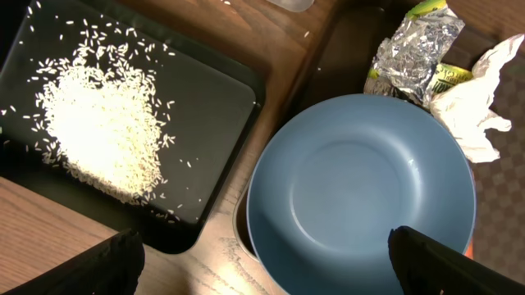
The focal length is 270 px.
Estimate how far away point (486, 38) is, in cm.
27.1
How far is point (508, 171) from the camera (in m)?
0.279
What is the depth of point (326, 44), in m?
0.270
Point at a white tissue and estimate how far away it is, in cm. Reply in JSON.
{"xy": [460, 106], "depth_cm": 24.4}
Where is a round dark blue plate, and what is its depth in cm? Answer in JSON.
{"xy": [362, 173], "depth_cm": 27.7}
